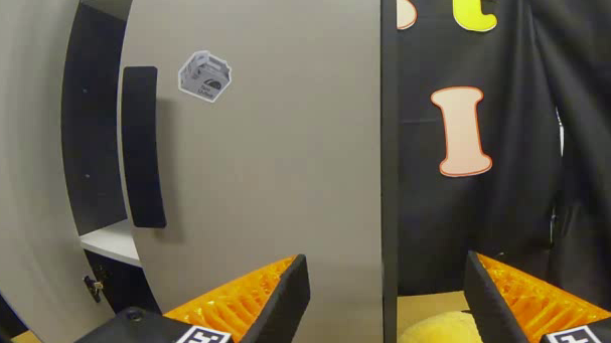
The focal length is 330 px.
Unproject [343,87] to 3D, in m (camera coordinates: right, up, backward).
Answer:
(0.034, 0.089, -0.290)

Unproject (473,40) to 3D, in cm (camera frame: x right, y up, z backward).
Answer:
(55.0, 49.6, -88.5)

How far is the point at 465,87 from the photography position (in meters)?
0.89

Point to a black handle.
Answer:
(141,148)

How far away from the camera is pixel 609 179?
0.57m

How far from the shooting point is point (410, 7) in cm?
90.7

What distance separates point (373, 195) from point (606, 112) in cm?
78.3

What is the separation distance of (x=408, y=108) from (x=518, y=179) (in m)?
0.46

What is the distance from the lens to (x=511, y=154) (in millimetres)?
887

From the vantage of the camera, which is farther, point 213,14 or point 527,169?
point 527,169

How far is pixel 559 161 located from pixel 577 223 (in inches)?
9.70

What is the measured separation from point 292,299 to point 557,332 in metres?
0.11

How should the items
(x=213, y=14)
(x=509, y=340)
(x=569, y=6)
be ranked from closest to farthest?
(x=509, y=340)
(x=213, y=14)
(x=569, y=6)

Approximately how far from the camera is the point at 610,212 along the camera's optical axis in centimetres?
56.1

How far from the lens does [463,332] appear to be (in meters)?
0.48

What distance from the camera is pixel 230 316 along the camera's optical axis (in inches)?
4.09

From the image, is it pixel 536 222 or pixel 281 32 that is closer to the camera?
pixel 281 32

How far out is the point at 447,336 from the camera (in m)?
0.48
